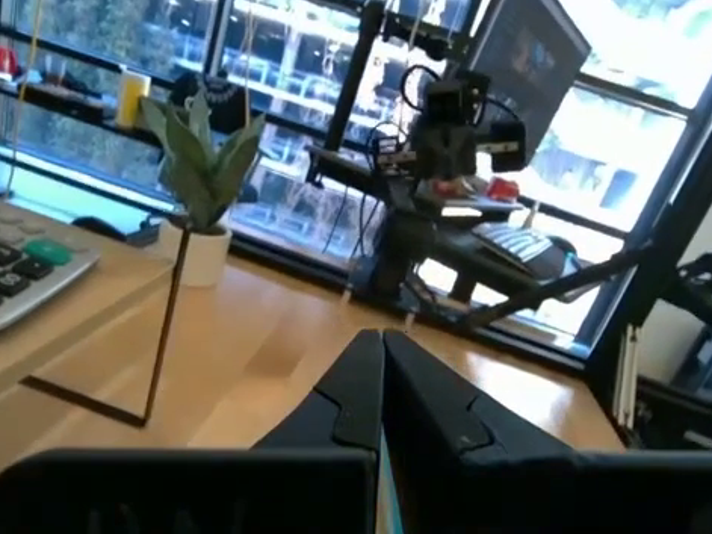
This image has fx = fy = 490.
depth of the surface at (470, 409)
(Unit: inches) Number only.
2.7
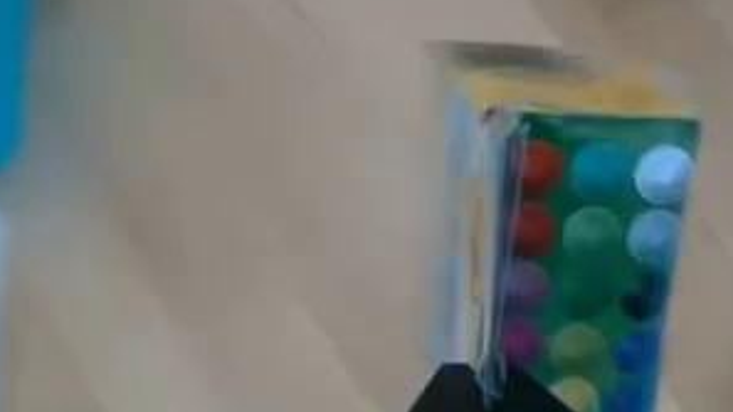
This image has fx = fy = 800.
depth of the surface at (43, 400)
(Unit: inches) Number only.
13.1
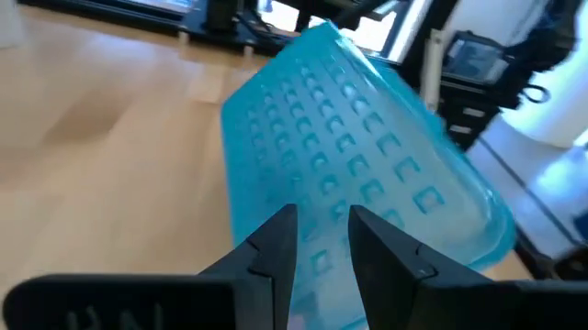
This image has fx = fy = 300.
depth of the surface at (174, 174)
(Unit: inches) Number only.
10.7
